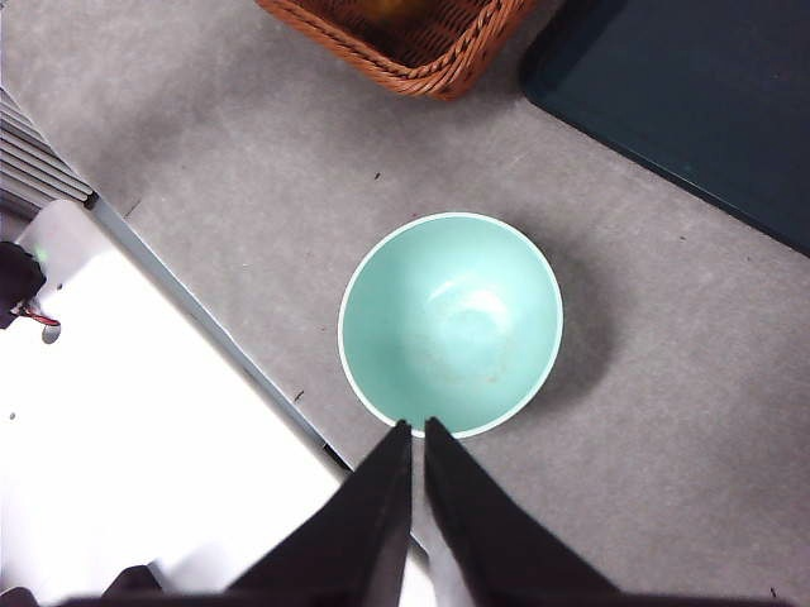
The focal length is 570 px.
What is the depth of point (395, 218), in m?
0.385
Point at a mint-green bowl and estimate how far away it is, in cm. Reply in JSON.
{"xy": [451, 321], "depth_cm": 35.0}
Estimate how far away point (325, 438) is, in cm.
35.8
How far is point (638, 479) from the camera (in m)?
0.296
